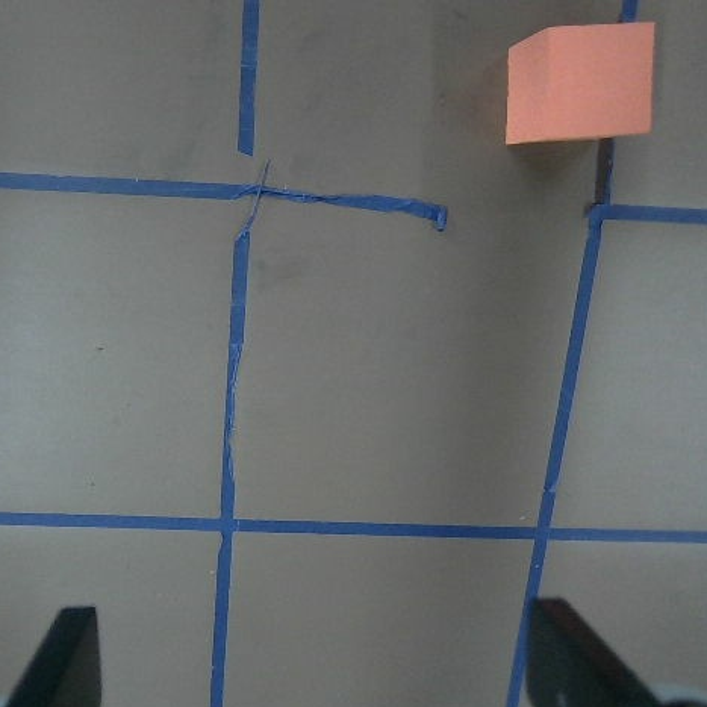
How far are the fingers' ends from the orange block @ (580, 79) in centimeters? Digits only. -> 36.1
